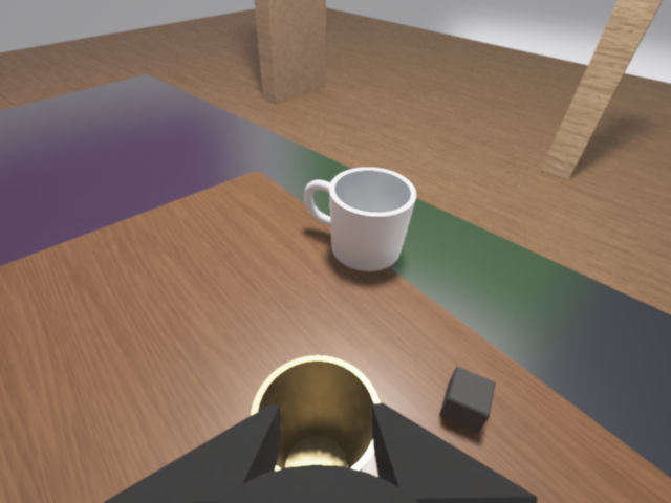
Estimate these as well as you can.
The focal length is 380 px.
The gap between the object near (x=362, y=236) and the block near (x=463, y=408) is 13.6cm.
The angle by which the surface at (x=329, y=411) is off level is 83 degrees.
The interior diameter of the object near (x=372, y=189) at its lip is 7.8cm.
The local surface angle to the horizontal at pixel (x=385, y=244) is 86 degrees.
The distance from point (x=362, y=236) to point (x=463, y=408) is 17.4cm.
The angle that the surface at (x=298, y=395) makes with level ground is 83 degrees.
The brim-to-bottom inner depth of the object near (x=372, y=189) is 7.3cm.
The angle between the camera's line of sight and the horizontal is 43 degrees.
